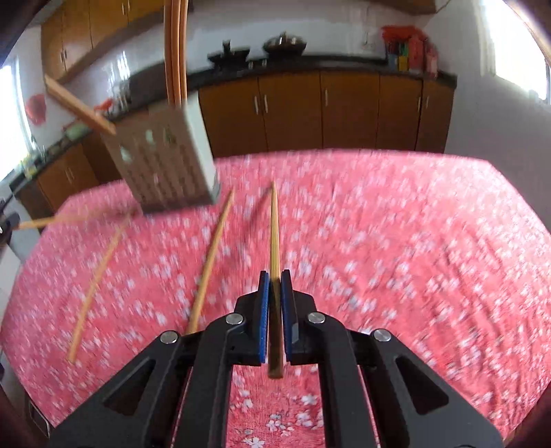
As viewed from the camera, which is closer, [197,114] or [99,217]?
[197,114]

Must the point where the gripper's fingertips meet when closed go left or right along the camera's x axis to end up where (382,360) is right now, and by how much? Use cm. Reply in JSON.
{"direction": "right", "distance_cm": 3.4}

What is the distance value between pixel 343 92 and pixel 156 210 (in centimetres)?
130.8

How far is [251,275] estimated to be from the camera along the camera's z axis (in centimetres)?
19.5

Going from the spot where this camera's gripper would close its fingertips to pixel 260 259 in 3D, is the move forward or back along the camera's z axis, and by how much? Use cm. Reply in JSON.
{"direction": "forward", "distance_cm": 7.8}

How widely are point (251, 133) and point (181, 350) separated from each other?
1.39 m

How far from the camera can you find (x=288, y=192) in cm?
28.6

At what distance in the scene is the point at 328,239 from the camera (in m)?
0.22

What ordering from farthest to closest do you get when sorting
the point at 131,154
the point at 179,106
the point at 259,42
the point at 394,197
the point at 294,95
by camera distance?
the point at 259,42 → the point at 294,95 → the point at 394,197 → the point at 131,154 → the point at 179,106

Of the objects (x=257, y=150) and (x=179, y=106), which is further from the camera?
(x=257, y=150)

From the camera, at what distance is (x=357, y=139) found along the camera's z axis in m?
1.34

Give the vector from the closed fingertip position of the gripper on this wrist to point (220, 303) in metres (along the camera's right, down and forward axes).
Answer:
(-0.049, 0.034, 0.045)

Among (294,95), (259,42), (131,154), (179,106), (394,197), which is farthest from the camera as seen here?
(259,42)

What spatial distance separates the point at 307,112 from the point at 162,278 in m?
1.31

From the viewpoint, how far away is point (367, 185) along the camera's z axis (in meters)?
0.28

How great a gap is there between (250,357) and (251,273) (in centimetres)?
13.3

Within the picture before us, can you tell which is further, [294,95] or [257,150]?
[257,150]

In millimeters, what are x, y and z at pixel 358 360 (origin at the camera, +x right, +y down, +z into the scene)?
(31, 51, 63)

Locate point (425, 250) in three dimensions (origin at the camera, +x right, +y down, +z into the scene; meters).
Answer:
(0.162, 0.028, 0.187)

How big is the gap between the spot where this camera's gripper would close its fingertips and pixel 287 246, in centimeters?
8.8

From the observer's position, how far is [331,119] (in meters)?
1.24

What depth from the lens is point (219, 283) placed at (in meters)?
0.19

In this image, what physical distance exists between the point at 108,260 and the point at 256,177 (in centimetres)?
25.4

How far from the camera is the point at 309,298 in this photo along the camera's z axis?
3.70 inches

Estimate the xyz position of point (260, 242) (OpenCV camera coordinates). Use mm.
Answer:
(-16, 20, 224)

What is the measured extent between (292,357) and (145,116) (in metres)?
0.25

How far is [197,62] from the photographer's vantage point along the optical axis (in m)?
1.31
